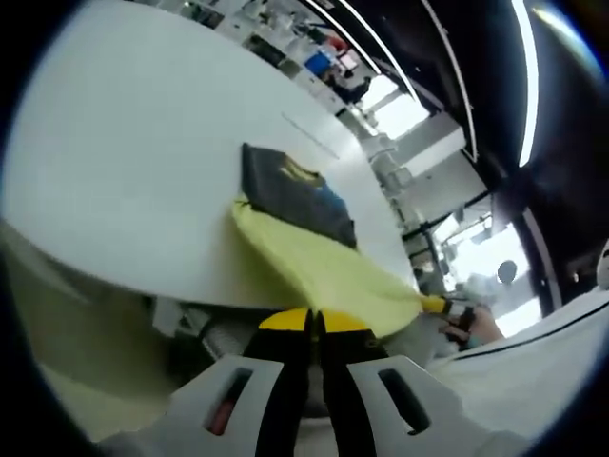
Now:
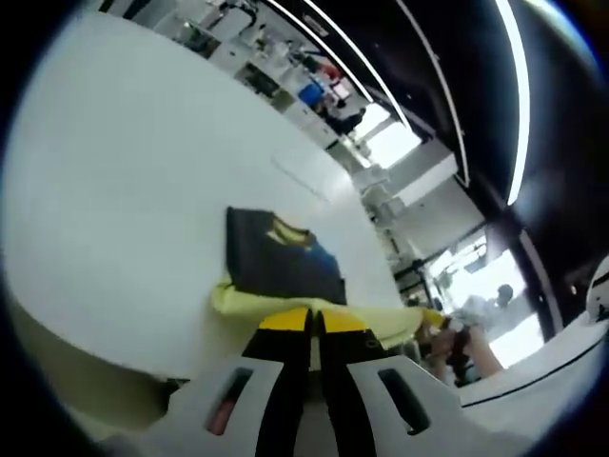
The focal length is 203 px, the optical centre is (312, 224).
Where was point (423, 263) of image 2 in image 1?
[430, 226]
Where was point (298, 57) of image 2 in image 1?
[303, 29]
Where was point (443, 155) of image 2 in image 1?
[452, 129]
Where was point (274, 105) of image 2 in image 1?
[282, 70]
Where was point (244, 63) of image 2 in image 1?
[249, 34]
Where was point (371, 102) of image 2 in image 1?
[379, 73]
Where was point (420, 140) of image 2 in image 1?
[428, 113]
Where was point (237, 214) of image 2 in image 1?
[252, 150]
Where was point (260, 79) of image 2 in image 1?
[265, 50]
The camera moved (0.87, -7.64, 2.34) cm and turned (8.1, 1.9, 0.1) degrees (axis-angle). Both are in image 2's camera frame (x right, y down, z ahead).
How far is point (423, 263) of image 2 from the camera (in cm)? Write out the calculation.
In image 1: (430, 226)
Lens distortion: too large to triangulate
Depth by eye ≈ 105.0 cm
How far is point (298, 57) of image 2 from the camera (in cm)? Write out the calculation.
In image 1: (303, 29)
Lens distortion: too large to triangulate
Depth by eye ≈ 581.6 cm
